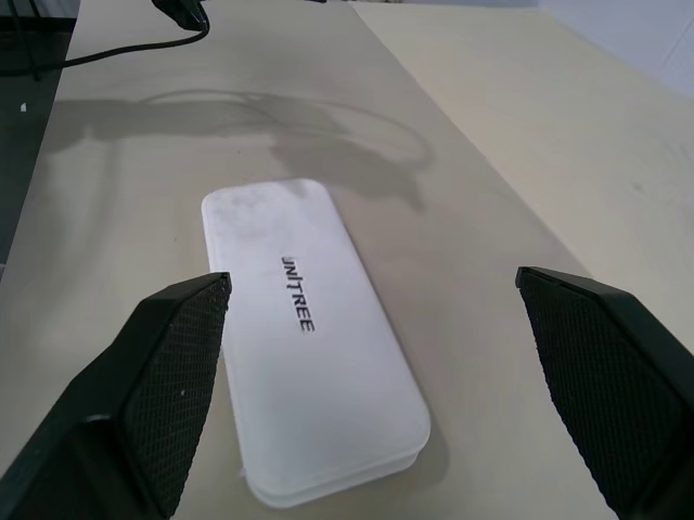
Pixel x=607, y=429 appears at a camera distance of 7 centimeters.
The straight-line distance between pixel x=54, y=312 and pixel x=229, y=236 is 10 centimeters.
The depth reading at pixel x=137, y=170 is 32 centimeters.
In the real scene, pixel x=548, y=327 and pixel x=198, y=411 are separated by 7 centimeters, point to point.
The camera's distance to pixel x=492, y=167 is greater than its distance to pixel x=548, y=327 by 29 centimeters.
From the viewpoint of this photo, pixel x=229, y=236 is 27 centimeters away.
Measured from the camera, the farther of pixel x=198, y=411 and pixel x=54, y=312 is pixel x=54, y=312.
